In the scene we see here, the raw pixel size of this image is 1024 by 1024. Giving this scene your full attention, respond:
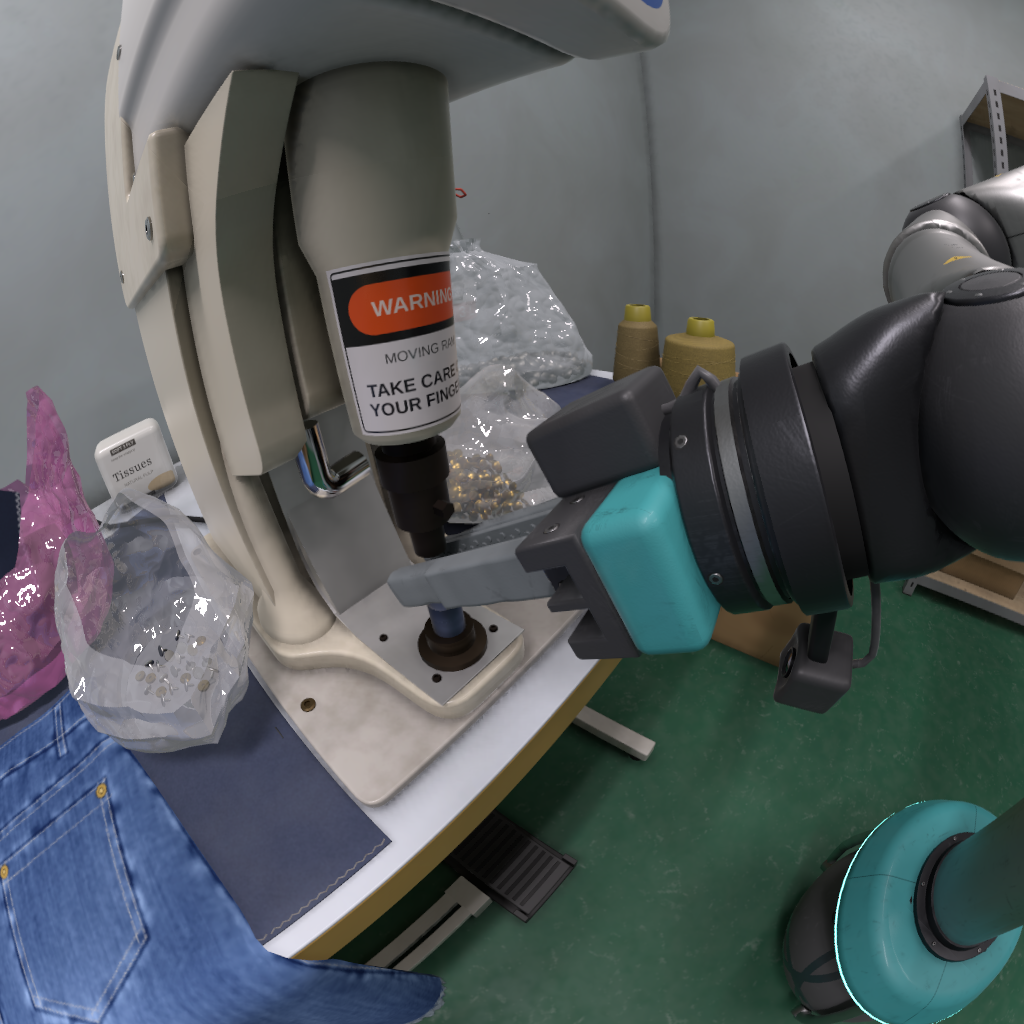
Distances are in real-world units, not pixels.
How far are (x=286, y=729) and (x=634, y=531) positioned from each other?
9.03 inches

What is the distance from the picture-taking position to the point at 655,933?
1.816ft

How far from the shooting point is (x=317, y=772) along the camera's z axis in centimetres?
19.3

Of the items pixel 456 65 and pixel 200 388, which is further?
pixel 200 388

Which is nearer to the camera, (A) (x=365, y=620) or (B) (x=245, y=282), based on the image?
(B) (x=245, y=282)

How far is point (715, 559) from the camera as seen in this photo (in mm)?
93

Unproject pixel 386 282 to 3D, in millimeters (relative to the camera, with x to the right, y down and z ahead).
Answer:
(-38, -70, 123)

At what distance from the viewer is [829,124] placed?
91.6cm

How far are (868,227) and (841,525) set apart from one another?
1856 mm

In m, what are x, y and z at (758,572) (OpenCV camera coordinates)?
(0.054, 0.013, 0.089)

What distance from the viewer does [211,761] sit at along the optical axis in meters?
0.191

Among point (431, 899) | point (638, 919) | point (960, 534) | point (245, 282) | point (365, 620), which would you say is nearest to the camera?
point (960, 534)

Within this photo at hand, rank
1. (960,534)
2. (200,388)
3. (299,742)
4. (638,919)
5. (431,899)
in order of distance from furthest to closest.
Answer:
(431,899)
(638,919)
(299,742)
(200,388)
(960,534)

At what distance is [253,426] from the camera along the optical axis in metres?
0.145

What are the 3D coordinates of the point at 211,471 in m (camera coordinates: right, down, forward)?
(-0.159, -0.021, 0.204)

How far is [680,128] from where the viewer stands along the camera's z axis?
128.0cm

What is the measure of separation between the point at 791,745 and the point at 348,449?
3.710 ft

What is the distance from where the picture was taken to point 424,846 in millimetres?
164

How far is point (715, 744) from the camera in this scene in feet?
2.934

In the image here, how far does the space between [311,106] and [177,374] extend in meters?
0.152

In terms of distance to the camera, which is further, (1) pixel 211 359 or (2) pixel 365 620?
(2) pixel 365 620

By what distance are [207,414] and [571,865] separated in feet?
3.024

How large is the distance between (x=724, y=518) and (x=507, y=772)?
18.0cm
